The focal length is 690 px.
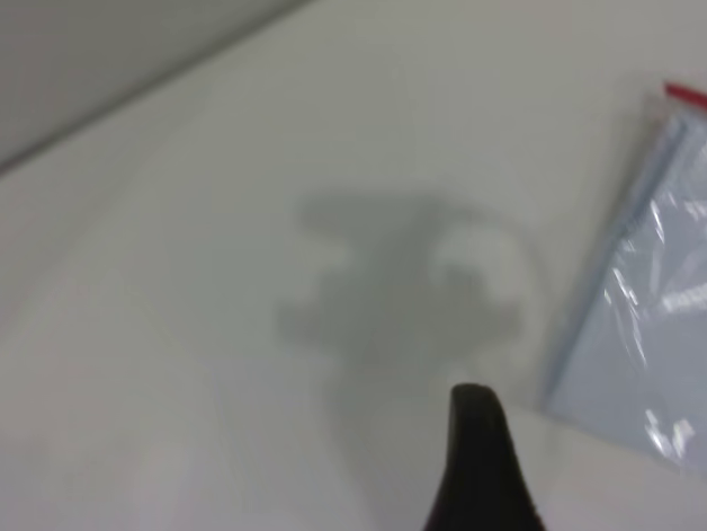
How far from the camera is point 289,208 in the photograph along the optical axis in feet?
1.601

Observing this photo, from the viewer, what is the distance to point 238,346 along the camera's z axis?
48.9cm

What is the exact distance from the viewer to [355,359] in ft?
1.578

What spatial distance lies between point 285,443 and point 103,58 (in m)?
0.285

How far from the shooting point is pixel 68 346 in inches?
19.75

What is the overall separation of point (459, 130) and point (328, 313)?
157 mm

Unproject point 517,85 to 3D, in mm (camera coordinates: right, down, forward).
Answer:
(112, -123, 473)

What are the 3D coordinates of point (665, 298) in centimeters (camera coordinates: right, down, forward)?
(20.7, 2.2, 45.7)

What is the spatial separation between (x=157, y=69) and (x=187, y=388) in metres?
0.227

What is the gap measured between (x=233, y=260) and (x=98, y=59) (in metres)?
0.157

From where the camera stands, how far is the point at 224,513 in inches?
19.12

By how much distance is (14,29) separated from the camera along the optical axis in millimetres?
387

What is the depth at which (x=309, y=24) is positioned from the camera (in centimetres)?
48.9

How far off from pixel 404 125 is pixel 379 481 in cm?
24.8

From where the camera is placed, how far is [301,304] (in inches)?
19.12

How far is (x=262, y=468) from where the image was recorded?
0.485 meters

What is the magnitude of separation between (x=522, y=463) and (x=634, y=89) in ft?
0.865

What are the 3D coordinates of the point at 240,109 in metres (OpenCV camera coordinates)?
(-0.080, -0.110, 0.493)
